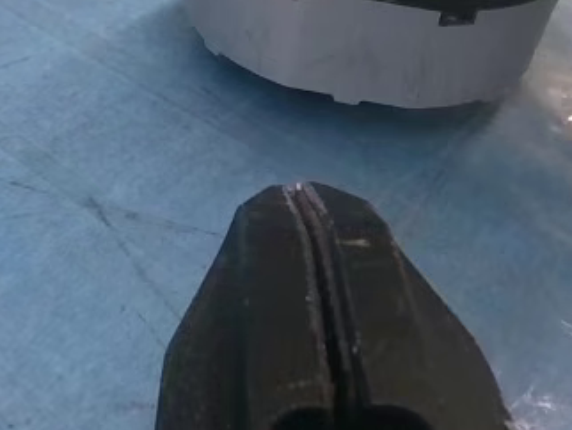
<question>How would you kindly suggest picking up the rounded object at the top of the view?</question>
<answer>Open the jaws, then gently grip its rim.</answer>
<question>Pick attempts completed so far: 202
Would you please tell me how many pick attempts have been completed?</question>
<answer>202 pick attempts</answer>
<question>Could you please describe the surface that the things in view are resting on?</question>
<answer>It is a flat, light blue surface with some dark scuffs and lines.</answer>
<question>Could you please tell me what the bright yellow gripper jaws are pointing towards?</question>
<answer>The gripper jaws are actually dark, nearly black, rather than bright yellow, and they point towards a rounded grey object.</answer>
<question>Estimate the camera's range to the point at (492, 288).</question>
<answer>Looking through the camera, the point at (492, 288) is about 13.9 centimeters away.</answer>
